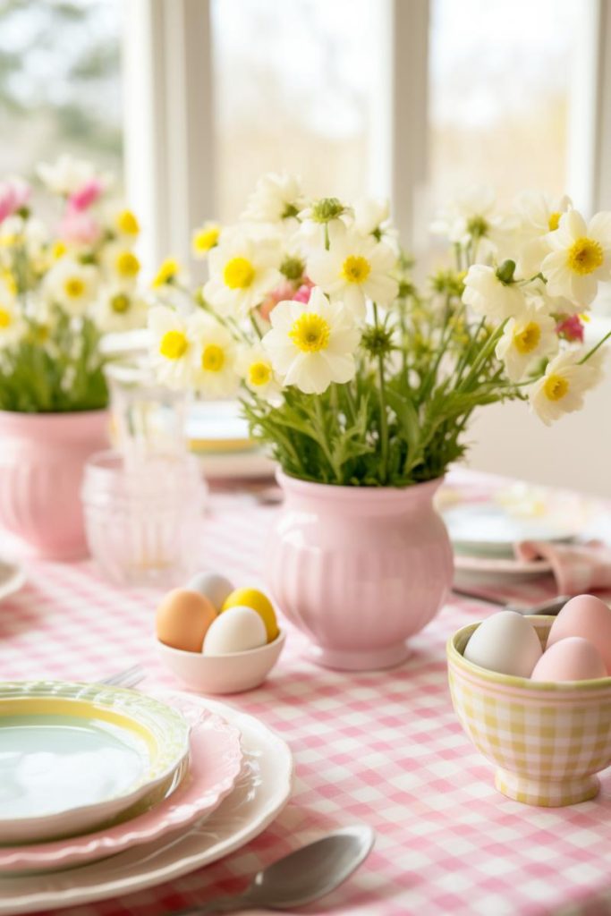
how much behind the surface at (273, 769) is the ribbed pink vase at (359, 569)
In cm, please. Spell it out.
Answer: twenty centimetres
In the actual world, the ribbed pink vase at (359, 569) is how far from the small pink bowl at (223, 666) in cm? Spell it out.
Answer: thirteen centimetres
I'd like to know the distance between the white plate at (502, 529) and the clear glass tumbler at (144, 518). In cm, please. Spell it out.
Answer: thirty-six centimetres
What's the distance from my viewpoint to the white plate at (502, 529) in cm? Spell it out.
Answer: one hundred seventy-three centimetres
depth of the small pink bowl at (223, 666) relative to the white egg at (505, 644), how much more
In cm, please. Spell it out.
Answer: seventeen centimetres
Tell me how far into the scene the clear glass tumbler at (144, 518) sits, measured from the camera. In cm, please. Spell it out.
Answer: one hundred sixty-one centimetres
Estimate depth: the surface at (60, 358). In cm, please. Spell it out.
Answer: one hundred seventy-three centimetres
